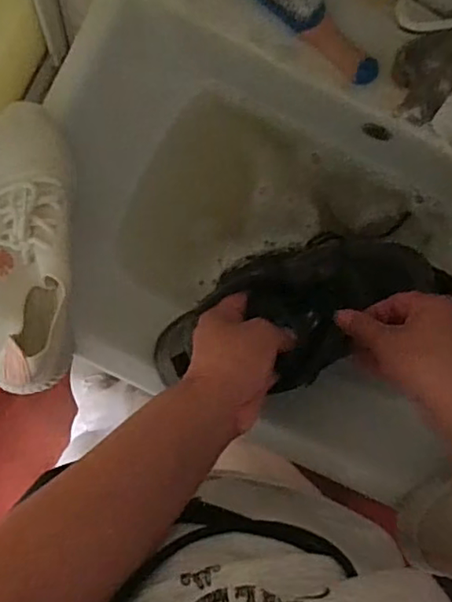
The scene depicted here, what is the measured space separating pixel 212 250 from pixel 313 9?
260mm

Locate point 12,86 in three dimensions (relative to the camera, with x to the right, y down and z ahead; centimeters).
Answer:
(-34.5, -34.8, 92.9)

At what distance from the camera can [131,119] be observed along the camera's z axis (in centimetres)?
63.9

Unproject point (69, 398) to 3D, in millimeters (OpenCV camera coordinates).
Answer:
(-364, 225, 1332)

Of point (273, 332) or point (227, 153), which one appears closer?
point (273, 332)

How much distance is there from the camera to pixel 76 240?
638 mm

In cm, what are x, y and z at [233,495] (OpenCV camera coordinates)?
(0.5, 14.6, 43.3)

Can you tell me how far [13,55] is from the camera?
2.947 ft

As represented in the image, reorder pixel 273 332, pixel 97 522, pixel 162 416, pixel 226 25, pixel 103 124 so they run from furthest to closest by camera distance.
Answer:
pixel 103 124 > pixel 226 25 > pixel 273 332 > pixel 162 416 > pixel 97 522

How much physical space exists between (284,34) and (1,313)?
0.372m

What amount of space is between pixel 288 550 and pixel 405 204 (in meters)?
0.473

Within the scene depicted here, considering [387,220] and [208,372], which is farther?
[387,220]

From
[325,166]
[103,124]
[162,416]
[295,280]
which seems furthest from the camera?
[325,166]

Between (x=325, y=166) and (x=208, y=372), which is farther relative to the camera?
(x=325, y=166)

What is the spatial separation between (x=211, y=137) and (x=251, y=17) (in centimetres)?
13.7

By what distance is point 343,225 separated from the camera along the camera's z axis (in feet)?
2.321

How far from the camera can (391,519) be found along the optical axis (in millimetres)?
578

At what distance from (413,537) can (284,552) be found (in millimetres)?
272

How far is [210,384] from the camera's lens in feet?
1.251

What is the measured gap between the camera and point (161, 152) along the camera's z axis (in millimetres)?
653

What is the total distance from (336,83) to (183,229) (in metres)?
0.222

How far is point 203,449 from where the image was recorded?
376 mm

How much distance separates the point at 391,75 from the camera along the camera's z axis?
590 mm
